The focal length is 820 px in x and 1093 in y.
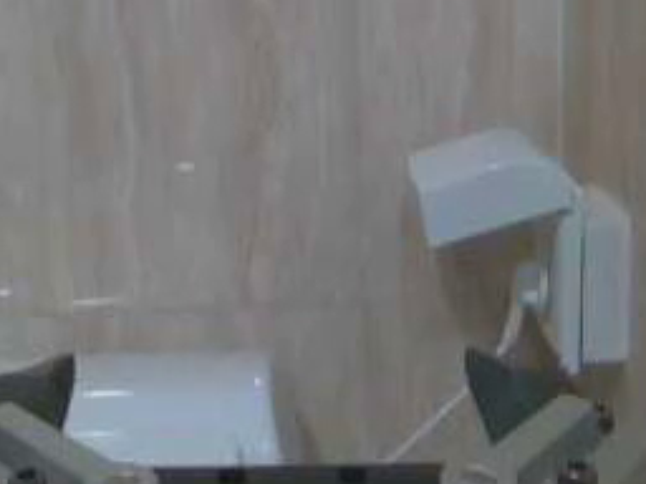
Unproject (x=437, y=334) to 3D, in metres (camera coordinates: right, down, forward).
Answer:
(0.103, 0.061, 0.776)

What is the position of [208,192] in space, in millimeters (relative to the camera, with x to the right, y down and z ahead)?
(-107, -35, 751)

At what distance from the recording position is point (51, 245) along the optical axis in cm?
75.5

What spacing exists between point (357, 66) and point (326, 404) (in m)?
0.236

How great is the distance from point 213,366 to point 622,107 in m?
0.353

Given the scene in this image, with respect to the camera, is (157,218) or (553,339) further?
(157,218)

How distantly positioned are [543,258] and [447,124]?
146 mm

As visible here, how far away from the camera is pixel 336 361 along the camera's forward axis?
777 mm

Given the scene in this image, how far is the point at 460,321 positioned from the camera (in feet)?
2.538

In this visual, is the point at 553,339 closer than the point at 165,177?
Yes

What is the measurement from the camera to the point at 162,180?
29.44 inches

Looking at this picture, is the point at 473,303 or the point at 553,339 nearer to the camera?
the point at 553,339

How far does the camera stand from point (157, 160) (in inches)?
29.31

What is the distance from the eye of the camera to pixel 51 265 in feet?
2.486

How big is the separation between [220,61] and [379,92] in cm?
14.5

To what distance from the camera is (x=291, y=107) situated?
0.741 m

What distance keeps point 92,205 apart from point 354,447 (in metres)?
0.297

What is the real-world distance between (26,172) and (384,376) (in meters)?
0.362

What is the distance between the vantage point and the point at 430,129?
0.747 m

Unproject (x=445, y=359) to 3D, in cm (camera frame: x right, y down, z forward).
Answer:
(11.0, 7.9, 77.9)

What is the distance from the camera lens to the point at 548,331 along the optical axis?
0.662 meters
